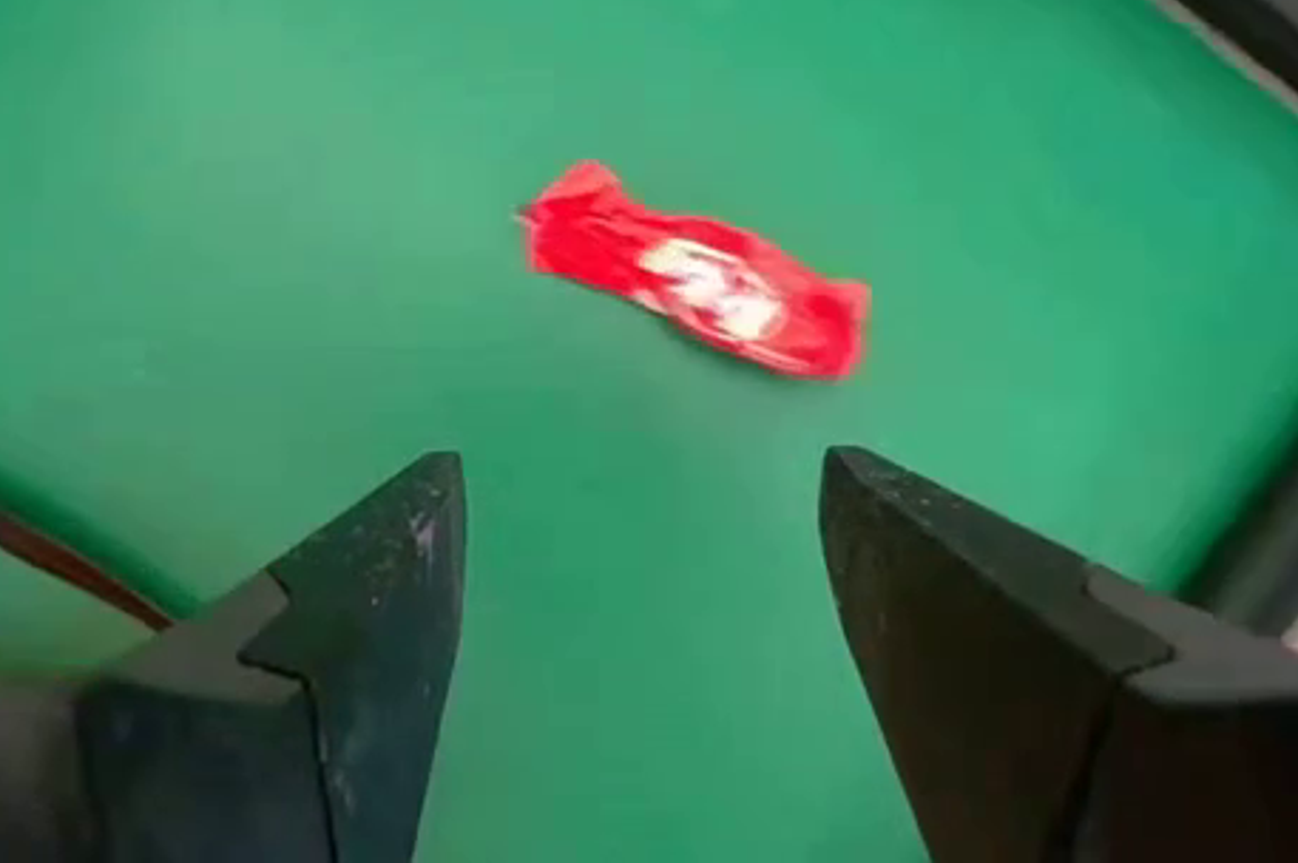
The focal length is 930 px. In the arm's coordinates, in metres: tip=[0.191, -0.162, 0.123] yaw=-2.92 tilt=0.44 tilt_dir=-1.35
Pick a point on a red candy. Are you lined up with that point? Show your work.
Red candy: at (683, 265)
Spot straight below the gripper: (593, 459)
Error right in the image ≈ 0.020 m
Error up in the image ≈ 0.047 m
Image right, in the arm's axes = (cos(yaw), sin(yaw)) = (cos(-2.92), sin(-2.92)) = (-0.976, -0.220)
Image up, in the arm's axes = (-sin(yaw), cos(yaw)) = (0.220, -0.976)
Move = error right × image right + error up × image up = 0.020 × (-0.976, -0.220) + 0.047 × (0.220, -0.976) = (-0.009, -0.050) m
Goal = tip + move = (0.191, -0.162) + (-0.009, -0.050) = (0.182, -0.212) m
Distance to move = √((-0.009)² + (-0.050)²) = 0.051 m
Lined up (within 0.02 m)? 0.051 ≥ 0.02, so no
